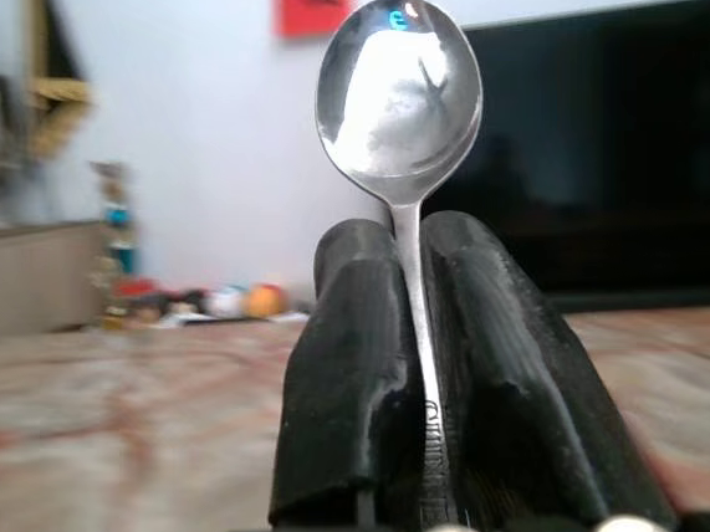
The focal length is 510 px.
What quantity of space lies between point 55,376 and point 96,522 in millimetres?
485

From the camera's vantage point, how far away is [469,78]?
112 millimetres

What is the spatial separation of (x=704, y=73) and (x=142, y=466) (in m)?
1.04

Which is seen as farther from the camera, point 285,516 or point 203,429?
point 203,429

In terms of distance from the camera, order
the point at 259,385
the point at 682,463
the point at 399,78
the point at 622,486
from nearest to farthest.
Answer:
the point at 622,486
the point at 399,78
the point at 682,463
the point at 259,385

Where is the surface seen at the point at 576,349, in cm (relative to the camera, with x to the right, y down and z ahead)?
(3.2, 1.2, 7.1)

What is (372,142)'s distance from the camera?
11.2 centimetres

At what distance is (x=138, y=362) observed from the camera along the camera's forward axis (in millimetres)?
771

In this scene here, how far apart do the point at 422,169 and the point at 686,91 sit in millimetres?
998

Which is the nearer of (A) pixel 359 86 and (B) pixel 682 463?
(A) pixel 359 86

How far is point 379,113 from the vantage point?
0.11 metres

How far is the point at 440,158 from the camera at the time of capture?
11.2cm

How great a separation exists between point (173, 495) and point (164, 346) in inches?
18.78

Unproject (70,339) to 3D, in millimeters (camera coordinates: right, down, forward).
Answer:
(-511, 133, 897)

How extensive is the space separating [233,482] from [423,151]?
0.36m

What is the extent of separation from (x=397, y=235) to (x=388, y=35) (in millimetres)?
45

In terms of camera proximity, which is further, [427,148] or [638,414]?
[638,414]

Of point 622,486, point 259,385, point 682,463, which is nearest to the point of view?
point 622,486

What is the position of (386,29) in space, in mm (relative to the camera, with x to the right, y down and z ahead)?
(7, -53, 112)

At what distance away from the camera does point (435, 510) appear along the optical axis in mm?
76

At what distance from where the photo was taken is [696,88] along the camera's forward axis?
34.34 inches

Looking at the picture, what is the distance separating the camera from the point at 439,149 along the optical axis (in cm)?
11.2

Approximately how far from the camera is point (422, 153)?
0.367 feet
